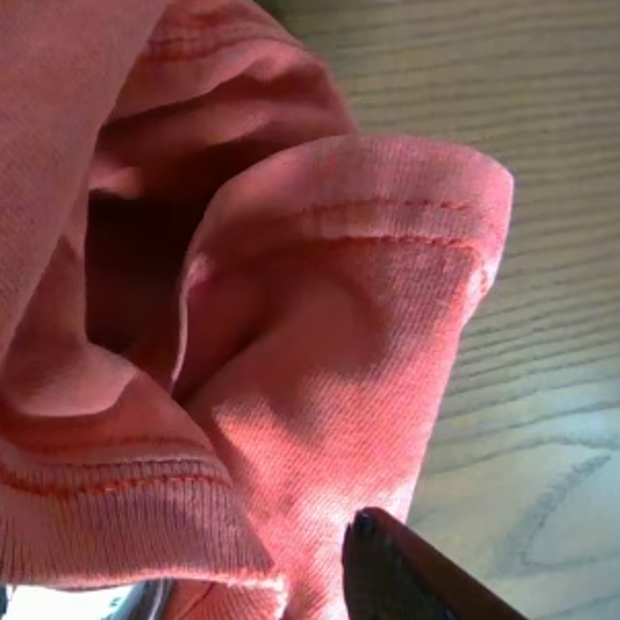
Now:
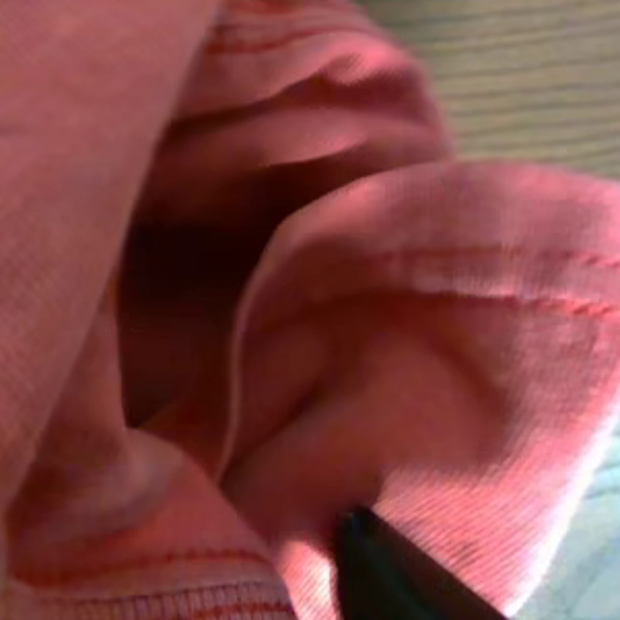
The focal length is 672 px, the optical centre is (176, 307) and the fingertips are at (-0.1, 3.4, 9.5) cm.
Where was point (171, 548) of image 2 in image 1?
[129, 433]
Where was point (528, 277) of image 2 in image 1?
[398, 220]
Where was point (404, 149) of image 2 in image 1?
[316, 130]
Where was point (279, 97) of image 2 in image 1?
[212, 93]
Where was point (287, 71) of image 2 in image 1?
[217, 72]
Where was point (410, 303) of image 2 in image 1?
[320, 250]
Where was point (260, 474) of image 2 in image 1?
[210, 395]
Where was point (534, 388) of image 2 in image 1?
[401, 303]
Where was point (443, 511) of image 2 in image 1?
[343, 409]
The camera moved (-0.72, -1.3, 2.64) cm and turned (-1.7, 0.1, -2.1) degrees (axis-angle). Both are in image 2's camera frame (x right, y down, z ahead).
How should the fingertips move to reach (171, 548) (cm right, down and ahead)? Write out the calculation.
Same point in image 1: (129, 433)
Lens distortion: small
With the camera's turn undone = (129, 433) rotated by (1.7, -0.1, 2.1) degrees = (124, 411)
Shift in y = 411 - 548 = -137 px
Pixels from centre = 411 - 307 = 104 px
Depth = (focal length * move down - pixels from centre * move ahead) / shift = (672 * (-1.3) - 104 * 2.64) / (-137) = (-873.6 - 274.56) / (-137) = -1148.16 / (-137) = 8.4 cm
Right of the camera = (x - centre x) * depth / focal length = (171 - 176) * 8.4 / 672 = -0.1 cm
Down from the camera = (y - centre y) * depth / focal length = (548 - 307) * 8.4 / 672 = 3.0 cm
Offset = (right, down, depth) - fingertips = (-0.1, 3.0, 8.4) - (-0.1, 3.4, 9.5) = (0.0, -0.4, -1.1) cm
Is that point where the fingertips would close? yes
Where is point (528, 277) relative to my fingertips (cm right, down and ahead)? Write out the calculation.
Same point in image 1: (398, 220)
Lens distortion: small
With the camera's turn undone = (398, 220) rotated by (1.7, -0.1, 2.1) degrees = (401, 208)
Shift in x = 401 - 528 = -127 px
Pixels from centre = 401 - 176 = 225 px
Depth = (focal length * move right - pixels from centre * move ahead) / shift = (672 * (-0.72) - 225 * 2.64) / (-127) = (-483.84 - 594) / (-127) = -1077.84 / (-127) = 8.5 cm
Right of the camera = (x - centre x) * depth / focal length = (528 - 176) * 8.5 / 672 = 4.5 cm
Down from the camera = (y - centre y) * depth / focal length = (277 - 307) * 8.5 / 672 = -0.4 cm
Offset = (right, down, depth) - fingertips = (4.5, -0.4, 8.5) - (-0.1, 3.4, 9.5) = (4.6, -3.8, -1.0) cm
Is that point where the fingertips would close? no
